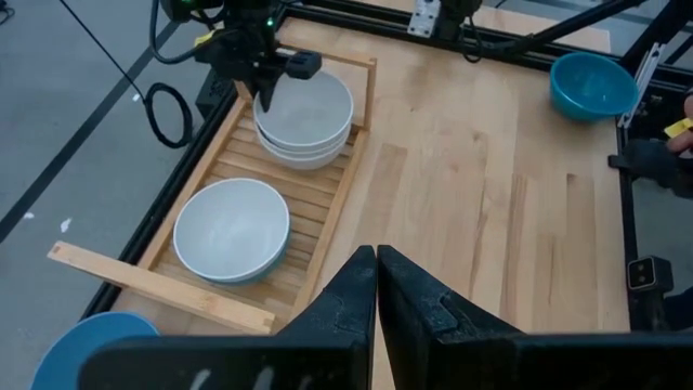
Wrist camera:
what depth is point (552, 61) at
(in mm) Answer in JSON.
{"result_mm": 741}
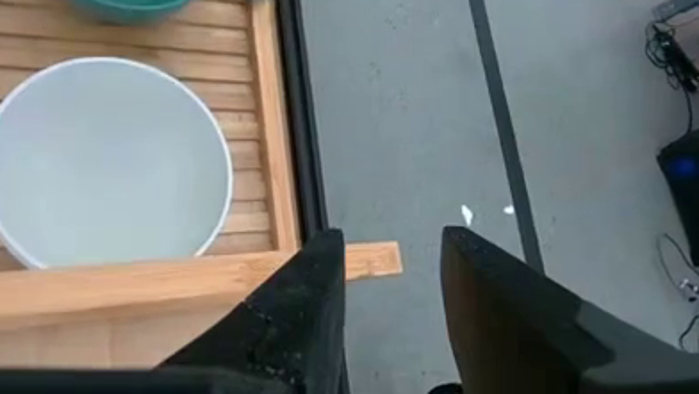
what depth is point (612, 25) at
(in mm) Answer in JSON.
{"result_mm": 2303}
